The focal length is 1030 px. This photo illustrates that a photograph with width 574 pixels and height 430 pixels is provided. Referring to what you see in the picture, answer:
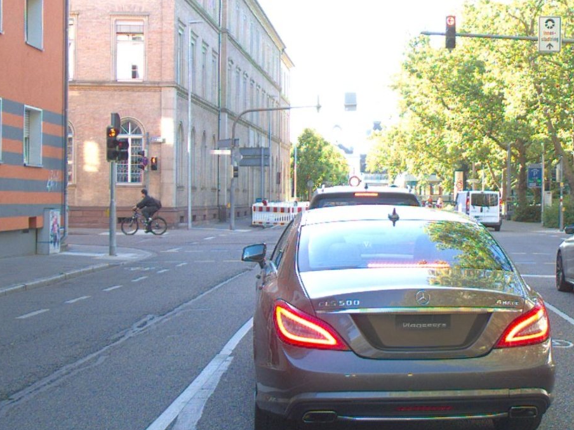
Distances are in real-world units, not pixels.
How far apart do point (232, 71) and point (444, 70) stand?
1900 centimetres

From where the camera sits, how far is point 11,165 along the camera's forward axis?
2402 cm

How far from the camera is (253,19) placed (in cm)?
6939

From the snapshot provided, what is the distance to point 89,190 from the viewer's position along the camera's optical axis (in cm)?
4528

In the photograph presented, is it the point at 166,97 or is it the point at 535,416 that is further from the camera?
the point at 166,97

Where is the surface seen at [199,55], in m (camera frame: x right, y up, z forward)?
(-4.26, 7.41, 50.66)

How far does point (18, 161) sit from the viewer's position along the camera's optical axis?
80.4 feet

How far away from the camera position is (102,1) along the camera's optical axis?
45.1 meters

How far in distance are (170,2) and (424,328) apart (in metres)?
40.7

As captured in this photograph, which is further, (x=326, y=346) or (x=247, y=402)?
(x=247, y=402)

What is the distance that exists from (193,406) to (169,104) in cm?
3789

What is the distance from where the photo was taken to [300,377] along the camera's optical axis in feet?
18.3

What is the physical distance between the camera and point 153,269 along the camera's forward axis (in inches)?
878

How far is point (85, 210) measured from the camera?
45272mm

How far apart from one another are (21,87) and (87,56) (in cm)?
2096

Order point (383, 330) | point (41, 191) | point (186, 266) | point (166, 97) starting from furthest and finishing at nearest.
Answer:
point (166, 97), point (41, 191), point (186, 266), point (383, 330)

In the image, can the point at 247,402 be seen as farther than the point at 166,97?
No

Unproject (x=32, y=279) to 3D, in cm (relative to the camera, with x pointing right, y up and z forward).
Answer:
(-456, -111, 1921)

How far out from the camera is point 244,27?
211ft

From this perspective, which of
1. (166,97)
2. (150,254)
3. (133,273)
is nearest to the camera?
(133,273)

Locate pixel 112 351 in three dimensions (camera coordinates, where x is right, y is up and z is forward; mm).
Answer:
(-1761, -1318, 10745)

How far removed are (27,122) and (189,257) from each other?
5.13 meters

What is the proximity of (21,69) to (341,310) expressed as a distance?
2045 centimetres
